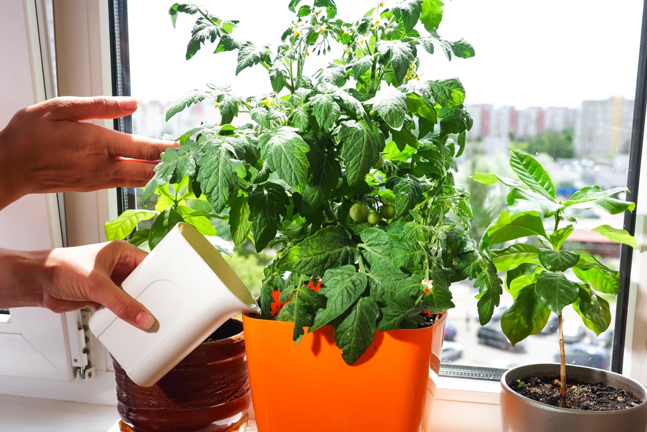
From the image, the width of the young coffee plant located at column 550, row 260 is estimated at 159 millimetres.
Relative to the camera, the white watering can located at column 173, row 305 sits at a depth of 588 millimetres.
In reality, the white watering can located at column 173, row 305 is 93 millimetres wide.
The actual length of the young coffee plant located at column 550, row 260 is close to 281 millimetres.
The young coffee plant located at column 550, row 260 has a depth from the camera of 660 millimetres.
